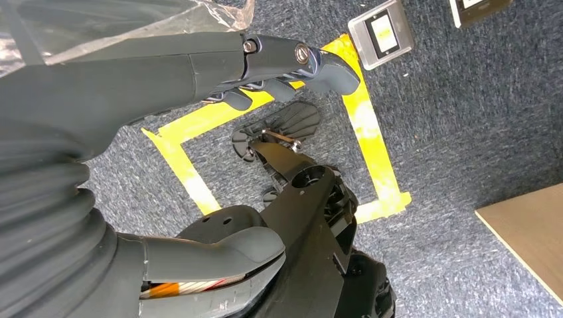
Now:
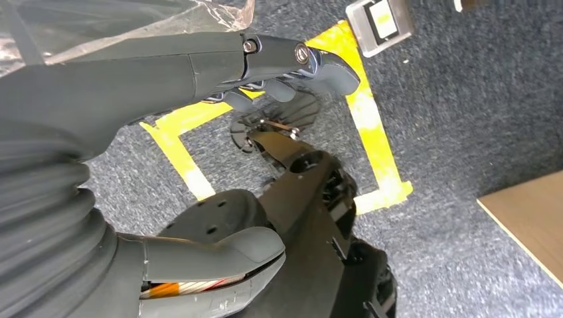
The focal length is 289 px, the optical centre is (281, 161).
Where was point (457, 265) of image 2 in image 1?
[455, 275]
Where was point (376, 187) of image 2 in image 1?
[375, 197]
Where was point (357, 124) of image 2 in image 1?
[357, 135]
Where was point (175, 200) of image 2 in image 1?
[176, 207]
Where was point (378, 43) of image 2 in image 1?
[379, 57]
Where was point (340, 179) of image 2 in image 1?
[341, 194]
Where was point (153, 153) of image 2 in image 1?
[155, 160]
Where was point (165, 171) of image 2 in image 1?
[166, 178]
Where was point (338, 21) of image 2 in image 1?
[340, 35]
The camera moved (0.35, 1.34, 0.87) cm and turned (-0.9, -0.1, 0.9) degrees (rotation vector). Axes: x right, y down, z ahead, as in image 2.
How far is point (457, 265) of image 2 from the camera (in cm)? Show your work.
Match in image 1: (455, 275)
Lens distortion: small
Without the rotation = (455, 275) rotated by (0.9, 0.1, -0.9) degrees = (456, 267)
Parallax in y = 267 − 265 = 2 px, too small to triangulate
Estimated depth ≈ 95.0 cm
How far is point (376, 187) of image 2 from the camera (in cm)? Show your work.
Match in image 1: (375, 197)
Lens distortion: small
Without the rotation = (375, 197) rotated by (0.9, 0.1, -0.9) degrees = (376, 191)
Parallax in y = 191 − 187 = 4 px, too small to triangulate
Estimated depth ≈ 82.5 cm
